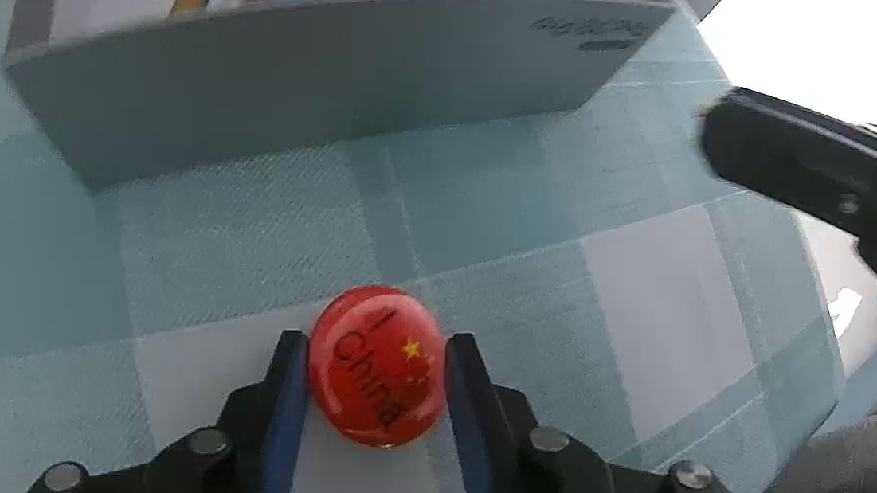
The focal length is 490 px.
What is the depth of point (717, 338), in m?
0.155
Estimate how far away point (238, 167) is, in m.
0.141
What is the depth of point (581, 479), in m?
0.066
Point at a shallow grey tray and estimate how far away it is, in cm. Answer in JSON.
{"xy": [134, 90], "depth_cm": 9.5}
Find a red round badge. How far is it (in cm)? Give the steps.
Location: (377, 349)
Endpoints: (375, 446), (377, 286)
Size in pixels = √((377 − 375)² + (446 − 286)²) = 160 px
Physical size ≈ 4.0 cm
Depth = focal length × physical size ÷ size in pixels = 490 × 4.0 ÷ 160 = 12.2 cm
